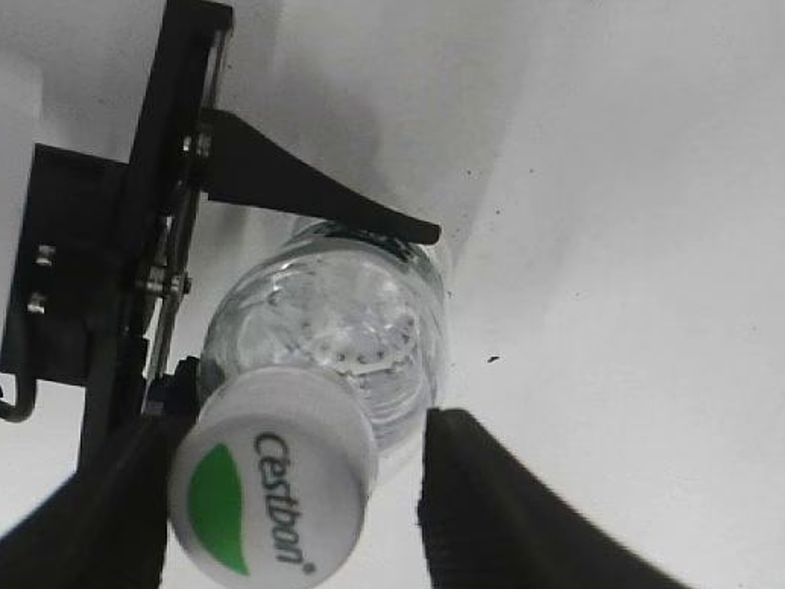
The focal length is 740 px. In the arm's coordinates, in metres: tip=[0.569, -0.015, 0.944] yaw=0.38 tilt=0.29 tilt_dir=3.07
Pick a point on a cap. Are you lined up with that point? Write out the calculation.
Cap: at (266, 498)
Going straight down, the gripper lands at: (295, 466)
Error right in the picture ≈ 0.000 m
Error up in the picture ≈ 0.004 m
Picture right, in the arm's axes = (cos(yaw), sin(yaw)) = (cos(0.38), sin(0.38)) = (0.929, 0.371)
Picture up, in the arm's axes = (-sin(yaw), cos(yaw)) = (-0.371, 0.929)
Move = error right × picture right + error up × picture up = 0.000 × (0.929, 0.371) + 0.004 × (-0.371, 0.929) = (-0.001, 0.004) m
Target = tip + move = (0.569, -0.015) + (-0.001, 0.004) = (0.568, -0.011) m
Distance to move = √((-0.001)² + 0.004²) = 0.004 m
Lined up (within 0.02 m)? 0.004 < 0.02, so yes
